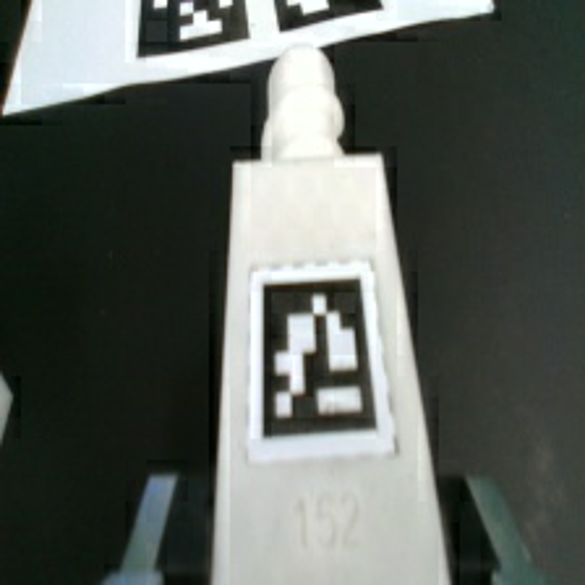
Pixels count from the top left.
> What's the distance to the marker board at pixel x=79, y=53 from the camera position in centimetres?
About 17.9 centimeters.
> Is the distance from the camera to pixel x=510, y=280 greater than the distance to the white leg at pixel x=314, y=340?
Yes.
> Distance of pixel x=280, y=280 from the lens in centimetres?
About 6.8 centimeters.
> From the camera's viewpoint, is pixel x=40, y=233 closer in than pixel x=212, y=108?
Yes.
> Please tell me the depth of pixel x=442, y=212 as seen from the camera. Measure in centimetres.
About 13.8 centimeters.
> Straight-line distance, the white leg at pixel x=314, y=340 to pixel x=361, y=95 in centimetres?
About 11.4 centimeters.
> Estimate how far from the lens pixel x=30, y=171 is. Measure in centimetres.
About 15.0 centimeters.
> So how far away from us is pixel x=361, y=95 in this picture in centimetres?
About 16.4 centimeters.
